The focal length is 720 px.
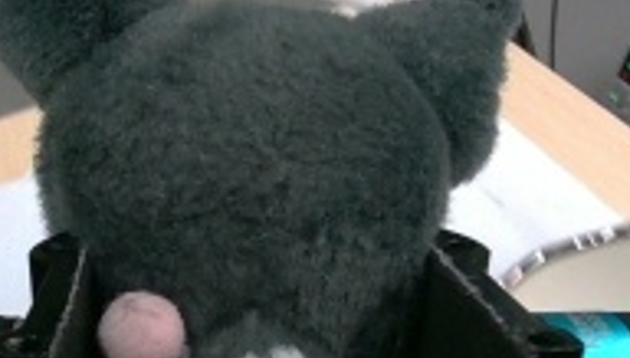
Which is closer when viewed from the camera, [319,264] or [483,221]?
[319,264]

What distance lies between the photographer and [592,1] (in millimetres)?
1829

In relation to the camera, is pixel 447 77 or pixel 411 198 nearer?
pixel 411 198

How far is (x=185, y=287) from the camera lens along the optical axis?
0.07 m

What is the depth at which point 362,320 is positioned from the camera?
7.5 centimetres

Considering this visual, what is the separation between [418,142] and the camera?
8.2 cm

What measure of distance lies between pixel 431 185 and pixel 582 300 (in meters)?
0.20

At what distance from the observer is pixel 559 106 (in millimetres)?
483

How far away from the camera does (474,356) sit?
0.08 metres

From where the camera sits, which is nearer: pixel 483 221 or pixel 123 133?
pixel 123 133

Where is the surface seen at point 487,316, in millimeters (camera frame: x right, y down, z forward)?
(18, 15, 78)

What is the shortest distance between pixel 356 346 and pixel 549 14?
1.79 meters

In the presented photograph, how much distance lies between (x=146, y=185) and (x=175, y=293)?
1.1 centimetres

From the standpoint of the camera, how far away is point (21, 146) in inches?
17.13

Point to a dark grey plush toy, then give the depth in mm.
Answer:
(254, 142), 71 mm

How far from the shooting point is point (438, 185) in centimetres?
8.6

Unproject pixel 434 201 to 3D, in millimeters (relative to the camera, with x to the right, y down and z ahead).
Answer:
(13, 3, 85)
